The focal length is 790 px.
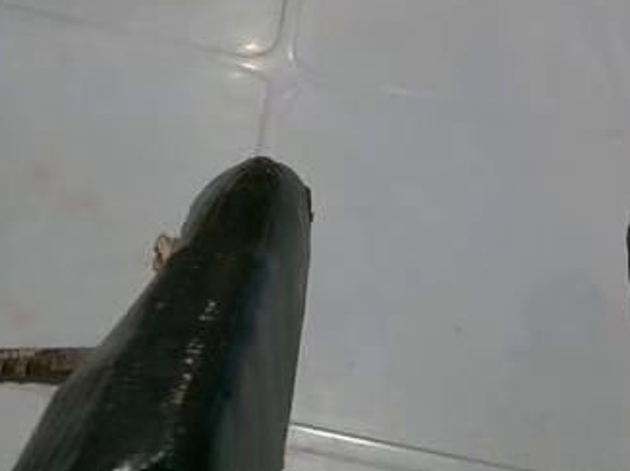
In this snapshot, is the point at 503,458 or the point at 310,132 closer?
the point at 503,458

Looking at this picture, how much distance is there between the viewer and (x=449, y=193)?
0.202m

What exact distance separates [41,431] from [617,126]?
0.200 m

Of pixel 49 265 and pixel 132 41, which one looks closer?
pixel 49 265

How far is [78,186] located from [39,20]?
71 mm

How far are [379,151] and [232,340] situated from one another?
0.149 metres

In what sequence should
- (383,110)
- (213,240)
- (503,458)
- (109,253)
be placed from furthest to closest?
(383,110) → (109,253) → (503,458) → (213,240)

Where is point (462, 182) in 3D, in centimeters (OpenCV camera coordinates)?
(3.9, -1.4, 20.5)

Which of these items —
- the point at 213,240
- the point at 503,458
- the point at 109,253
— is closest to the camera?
the point at 213,240

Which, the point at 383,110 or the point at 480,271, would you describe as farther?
the point at 383,110

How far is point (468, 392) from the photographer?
0.164 metres

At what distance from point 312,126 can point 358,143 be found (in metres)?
0.014

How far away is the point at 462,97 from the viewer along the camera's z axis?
0.753 feet

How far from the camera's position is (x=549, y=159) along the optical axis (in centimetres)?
21.4

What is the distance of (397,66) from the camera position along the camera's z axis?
0.779ft

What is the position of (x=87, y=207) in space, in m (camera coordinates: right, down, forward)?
(-0.052, -0.007, 0.192)

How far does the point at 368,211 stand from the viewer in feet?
0.644

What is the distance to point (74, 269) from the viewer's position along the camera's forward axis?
0.592 feet

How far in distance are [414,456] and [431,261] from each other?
0.163ft

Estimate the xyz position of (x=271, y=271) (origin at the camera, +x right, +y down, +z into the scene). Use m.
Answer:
(-0.004, 0.003, 0.080)

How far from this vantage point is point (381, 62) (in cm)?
23.8

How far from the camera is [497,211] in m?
0.199

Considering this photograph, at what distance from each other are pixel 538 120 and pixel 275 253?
162 mm
